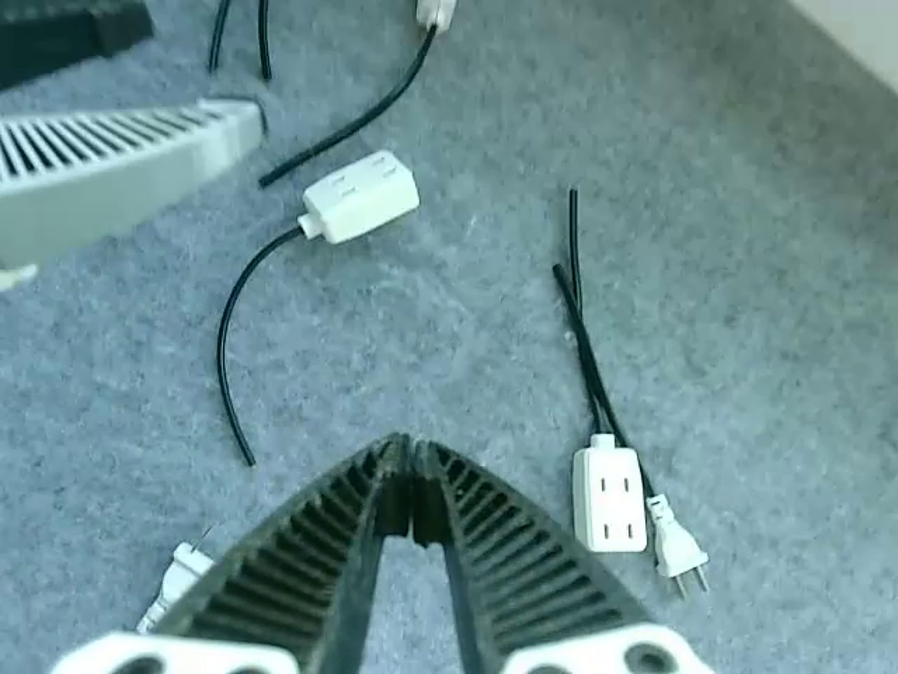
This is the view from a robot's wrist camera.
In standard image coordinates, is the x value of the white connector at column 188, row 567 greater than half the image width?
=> No.
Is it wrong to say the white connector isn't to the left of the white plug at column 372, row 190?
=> Yes.
